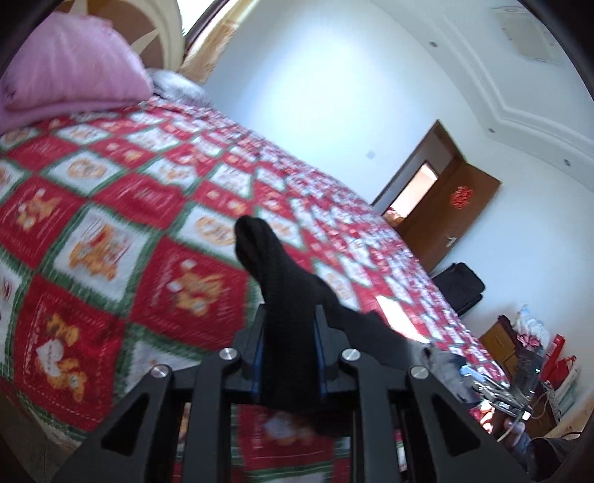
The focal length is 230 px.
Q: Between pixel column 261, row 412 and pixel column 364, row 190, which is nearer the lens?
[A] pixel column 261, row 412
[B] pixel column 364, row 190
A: [A] pixel column 261, row 412
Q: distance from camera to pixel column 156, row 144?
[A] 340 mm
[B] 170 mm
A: [A] 340 mm
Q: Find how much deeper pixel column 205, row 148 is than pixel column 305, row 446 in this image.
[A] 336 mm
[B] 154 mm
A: [A] 336 mm
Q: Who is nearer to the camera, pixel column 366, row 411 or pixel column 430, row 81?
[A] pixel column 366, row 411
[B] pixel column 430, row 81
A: [A] pixel column 366, row 411
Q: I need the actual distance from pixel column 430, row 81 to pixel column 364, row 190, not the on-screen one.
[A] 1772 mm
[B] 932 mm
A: [A] 1772 mm
